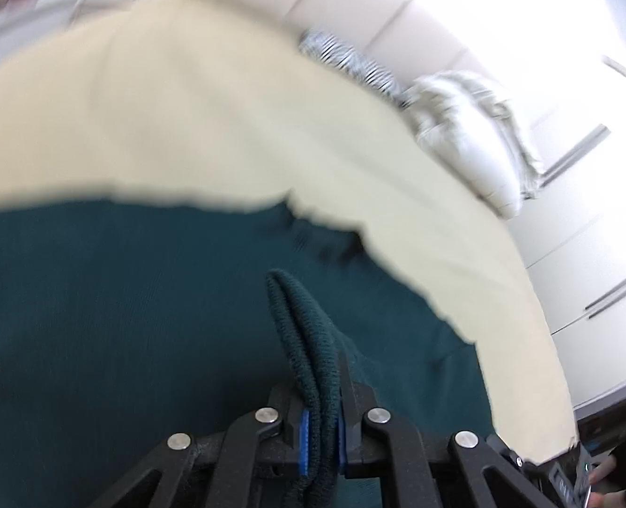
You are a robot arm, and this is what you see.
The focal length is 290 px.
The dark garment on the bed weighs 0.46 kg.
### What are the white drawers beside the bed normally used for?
Storing clothes and other belongings.

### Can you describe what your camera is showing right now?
My gripper is pinching a fold of a dark green garment laid out on a bed with a pale yellow sheet, with bedding and white drawers in the background.

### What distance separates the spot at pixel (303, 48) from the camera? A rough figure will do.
Seen from the camera, the spot at pixel (303, 48) lies at a depth of 1092 mm.

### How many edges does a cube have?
Twelve edges.

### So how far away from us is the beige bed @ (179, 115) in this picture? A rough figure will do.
The depth of the beige bed @ (179, 115) is 375 mm.

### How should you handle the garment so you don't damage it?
Grip gently and avoid stretching it.

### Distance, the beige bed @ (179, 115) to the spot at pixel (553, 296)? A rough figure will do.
Taking depth into account, the beige bed @ (179, 115) and the spot at pixel (553, 296) are 2095 mm apart.

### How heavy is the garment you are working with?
The garment weighs 0.46 kg.

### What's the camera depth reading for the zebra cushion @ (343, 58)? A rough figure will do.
The distance between the camera and the zebra cushion @ (343, 58) comes out to 1155 mm.

